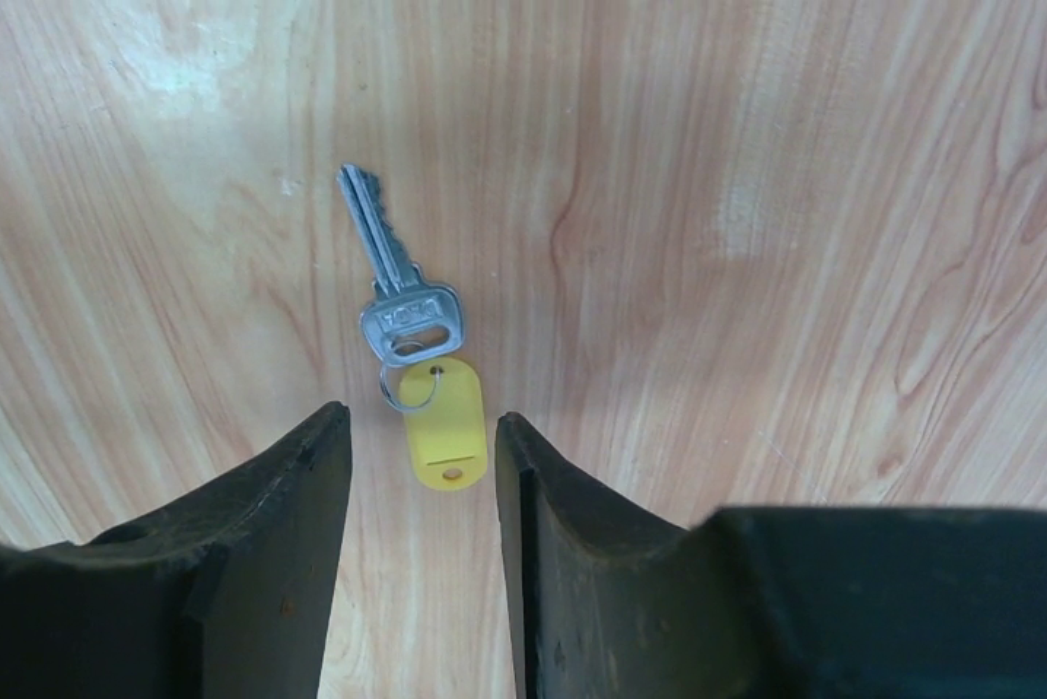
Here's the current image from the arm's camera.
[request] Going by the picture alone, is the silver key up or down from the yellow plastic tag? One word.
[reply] Up.
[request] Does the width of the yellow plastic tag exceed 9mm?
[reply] Yes.
